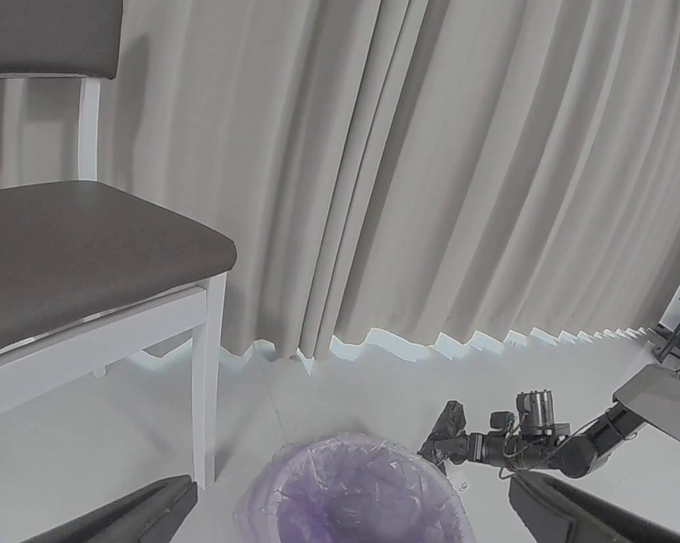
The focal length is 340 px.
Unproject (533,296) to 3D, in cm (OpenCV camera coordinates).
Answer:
(80.5, 8.9, 130.4)

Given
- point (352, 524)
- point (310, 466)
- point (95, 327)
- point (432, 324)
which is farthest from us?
point (432, 324)

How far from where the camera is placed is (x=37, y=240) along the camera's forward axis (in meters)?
0.25

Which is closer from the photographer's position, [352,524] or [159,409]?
[352,524]

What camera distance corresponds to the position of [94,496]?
40.8 cm

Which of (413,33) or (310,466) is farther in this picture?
(413,33)

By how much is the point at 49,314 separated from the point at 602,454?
59.4cm

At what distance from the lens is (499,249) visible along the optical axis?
3.345 feet

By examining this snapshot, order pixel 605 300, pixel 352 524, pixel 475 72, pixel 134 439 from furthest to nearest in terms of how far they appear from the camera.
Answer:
pixel 605 300, pixel 475 72, pixel 134 439, pixel 352 524

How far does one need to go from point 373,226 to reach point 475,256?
399 mm

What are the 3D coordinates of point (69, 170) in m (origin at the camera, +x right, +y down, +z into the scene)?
(-0.510, -0.206, 0.538)

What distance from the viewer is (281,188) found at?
757 millimetres

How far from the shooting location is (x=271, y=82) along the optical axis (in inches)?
23.60

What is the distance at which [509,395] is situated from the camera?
99.6 centimetres

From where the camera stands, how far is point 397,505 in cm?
39.5

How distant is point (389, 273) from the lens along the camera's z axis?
0.95 m

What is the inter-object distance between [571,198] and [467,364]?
29.56 inches

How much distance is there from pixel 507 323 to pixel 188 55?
129.1cm

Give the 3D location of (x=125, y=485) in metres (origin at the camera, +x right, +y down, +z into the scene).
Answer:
(-0.367, 0.352, 0.447)

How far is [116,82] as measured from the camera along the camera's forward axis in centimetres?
55.7

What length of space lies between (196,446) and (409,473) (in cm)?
31.7

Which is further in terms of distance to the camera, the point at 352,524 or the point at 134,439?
the point at 134,439

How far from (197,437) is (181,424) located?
204 millimetres
